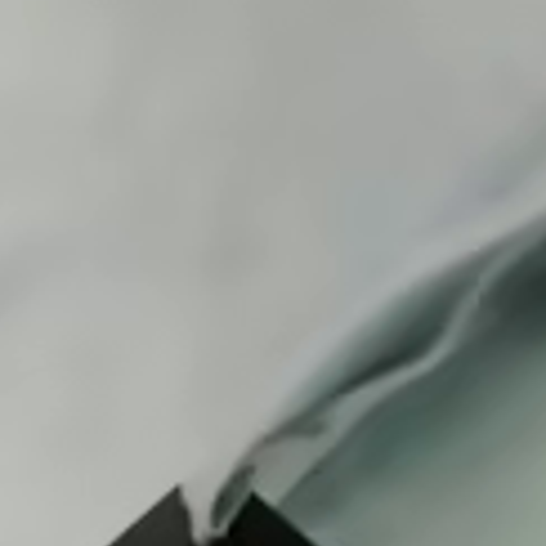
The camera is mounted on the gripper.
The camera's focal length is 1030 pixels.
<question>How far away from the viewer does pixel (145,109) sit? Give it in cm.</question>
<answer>It's roughly 24.2 centimetres from the lens.</answer>
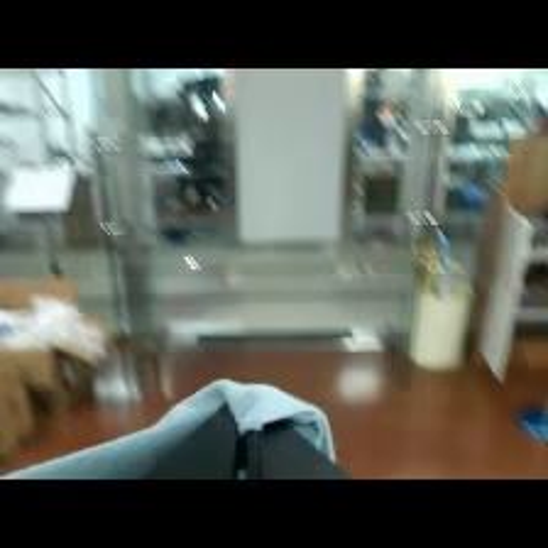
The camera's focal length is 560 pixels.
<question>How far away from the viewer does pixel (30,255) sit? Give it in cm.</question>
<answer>It's roughly 269.2 centimetres from the lens.</answer>
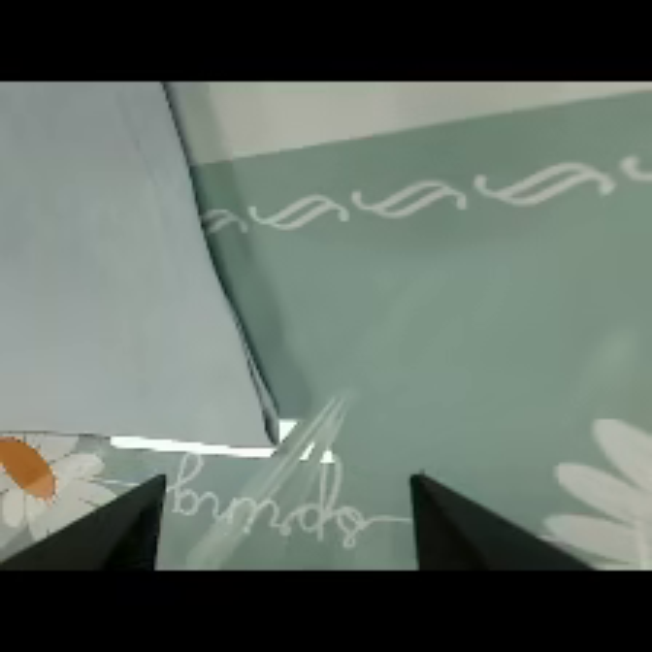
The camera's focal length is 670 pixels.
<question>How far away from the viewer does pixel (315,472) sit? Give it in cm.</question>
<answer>It's roughly 25.7 centimetres from the lens.</answer>
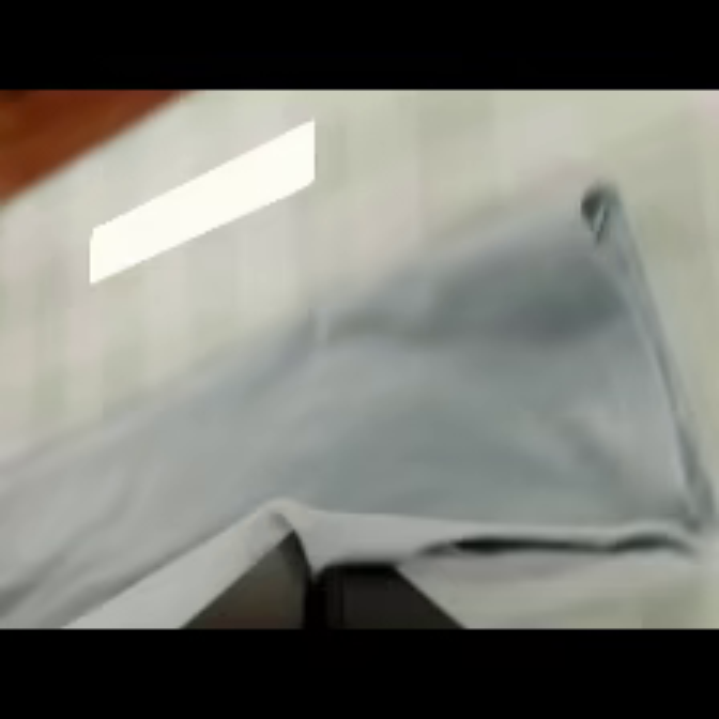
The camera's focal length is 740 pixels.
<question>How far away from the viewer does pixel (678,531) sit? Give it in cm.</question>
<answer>It's roughly 27.3 centimetres from the lens.</answer>
